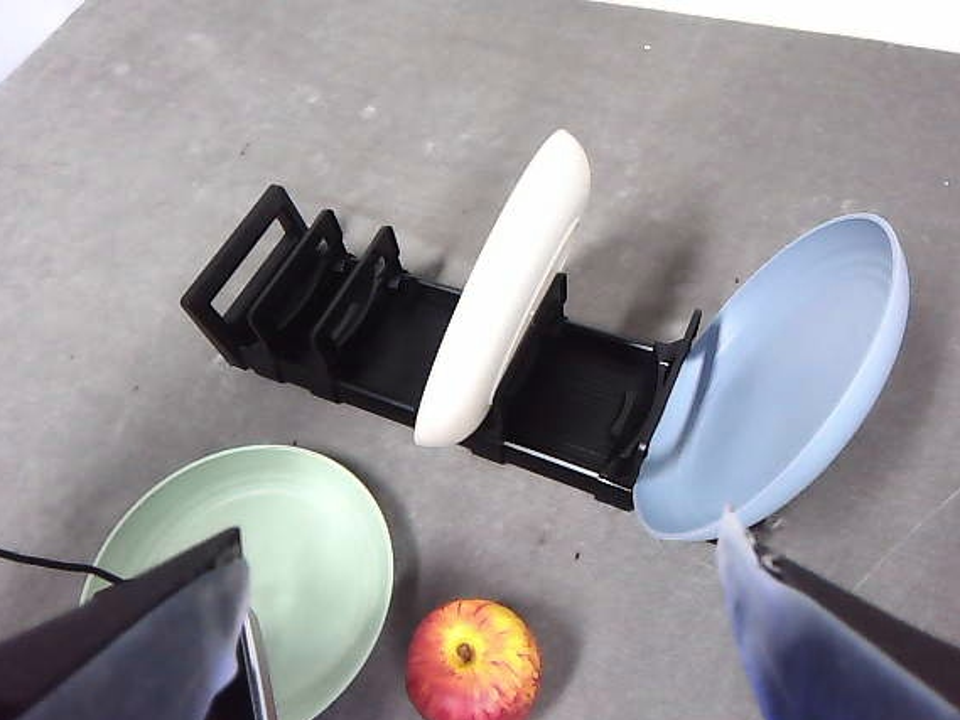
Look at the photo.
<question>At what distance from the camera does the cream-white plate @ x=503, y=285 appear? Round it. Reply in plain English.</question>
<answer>The camera is 14 inches from the cream-white plate @ x=503, y=285.</answer>
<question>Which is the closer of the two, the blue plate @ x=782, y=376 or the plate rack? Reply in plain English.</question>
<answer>The blue plate.</answer>
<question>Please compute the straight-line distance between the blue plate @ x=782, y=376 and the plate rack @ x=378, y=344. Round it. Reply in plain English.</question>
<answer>It's about 11 inches.</answer>
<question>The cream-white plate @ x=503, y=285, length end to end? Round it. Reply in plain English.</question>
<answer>Roughly 7 inches.</answer>
